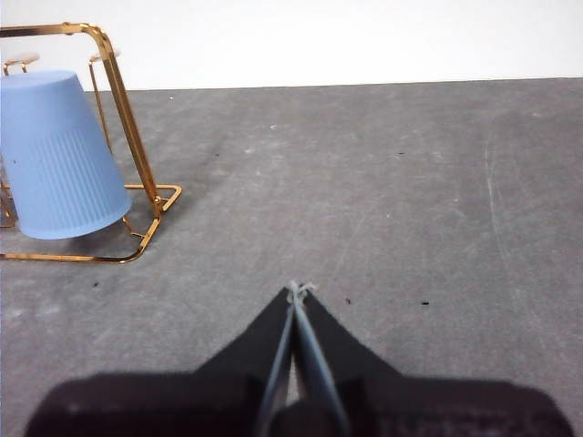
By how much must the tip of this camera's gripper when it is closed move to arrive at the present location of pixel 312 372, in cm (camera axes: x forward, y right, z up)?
(-4.2, 0.3, -0.9)

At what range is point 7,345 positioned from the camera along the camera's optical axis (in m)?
0.274

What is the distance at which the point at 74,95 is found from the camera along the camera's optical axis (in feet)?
0.933

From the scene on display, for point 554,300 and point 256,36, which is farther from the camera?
point 256,36

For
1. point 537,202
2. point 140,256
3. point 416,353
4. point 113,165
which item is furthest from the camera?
point 537,202

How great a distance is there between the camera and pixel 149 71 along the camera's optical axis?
745 mm

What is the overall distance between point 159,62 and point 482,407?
0.791 meters

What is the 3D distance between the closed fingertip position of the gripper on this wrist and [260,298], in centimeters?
17.0

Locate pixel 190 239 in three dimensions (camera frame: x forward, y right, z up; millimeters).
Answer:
(363, -95, -20)

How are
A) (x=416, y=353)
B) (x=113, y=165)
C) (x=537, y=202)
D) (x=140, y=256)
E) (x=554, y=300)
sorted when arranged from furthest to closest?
1. (x=537, y=202)
2. (x=140, y=256)
3. (x=113, y=165)
4. (x=554, y=300)
5. (x=416, y=353)

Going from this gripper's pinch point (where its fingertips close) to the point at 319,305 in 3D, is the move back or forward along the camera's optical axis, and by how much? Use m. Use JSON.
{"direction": "back", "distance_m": 0.021}

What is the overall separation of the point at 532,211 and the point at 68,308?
0.388 meters

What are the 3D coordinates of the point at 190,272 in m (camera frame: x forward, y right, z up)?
(0.326, -0.086, -0.044)

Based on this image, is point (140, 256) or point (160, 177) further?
point (160, 177)

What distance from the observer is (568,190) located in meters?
0.392

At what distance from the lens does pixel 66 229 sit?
300mm

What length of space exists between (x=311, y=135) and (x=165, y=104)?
0.288 m

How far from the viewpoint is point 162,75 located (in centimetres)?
74.6

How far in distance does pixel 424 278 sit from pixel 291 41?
53.0cm

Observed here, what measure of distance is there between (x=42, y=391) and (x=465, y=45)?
0.718 metres

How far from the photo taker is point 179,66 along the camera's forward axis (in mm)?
735

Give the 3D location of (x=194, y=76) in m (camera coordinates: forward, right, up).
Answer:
(0.744, -0.188, 0.253)

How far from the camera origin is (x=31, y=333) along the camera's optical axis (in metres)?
0.282

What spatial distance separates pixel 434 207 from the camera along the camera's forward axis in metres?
0.383

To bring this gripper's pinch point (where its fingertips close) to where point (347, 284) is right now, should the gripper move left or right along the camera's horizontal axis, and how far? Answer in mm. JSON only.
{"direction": "right", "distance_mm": 36}

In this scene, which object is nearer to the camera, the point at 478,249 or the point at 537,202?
the point at 478,249

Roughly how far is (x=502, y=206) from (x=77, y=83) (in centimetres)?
36.3
